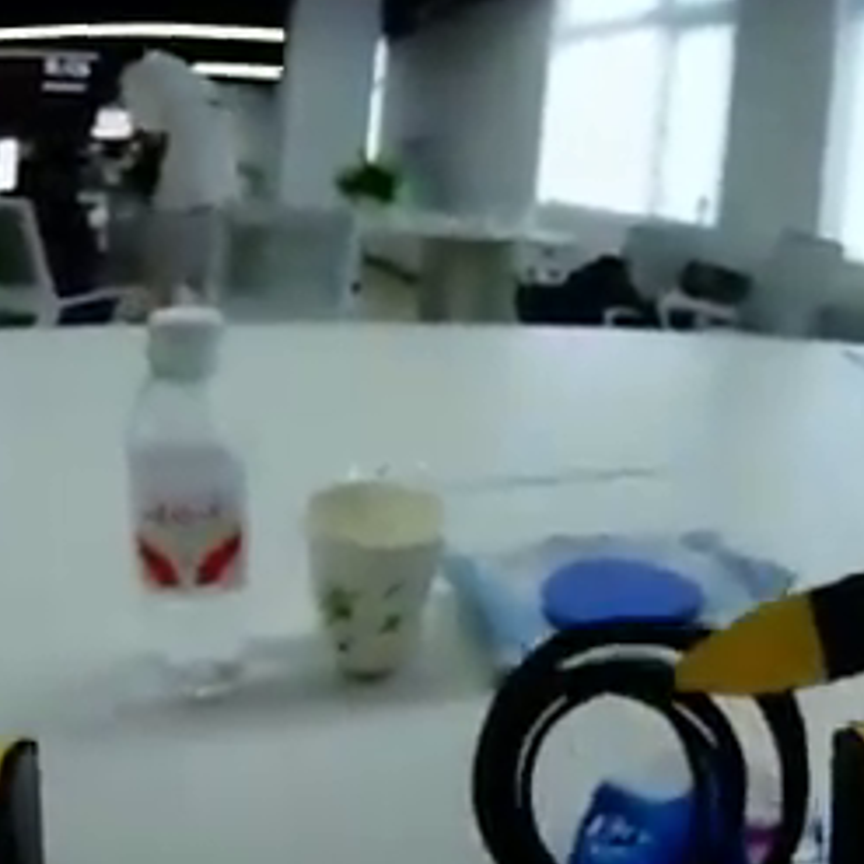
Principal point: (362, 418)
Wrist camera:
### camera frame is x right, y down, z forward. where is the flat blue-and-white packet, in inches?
(4.9, 3.9, 16.9)

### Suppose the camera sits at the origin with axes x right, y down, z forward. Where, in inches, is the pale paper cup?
(-0.8, 2.6, 13.0)

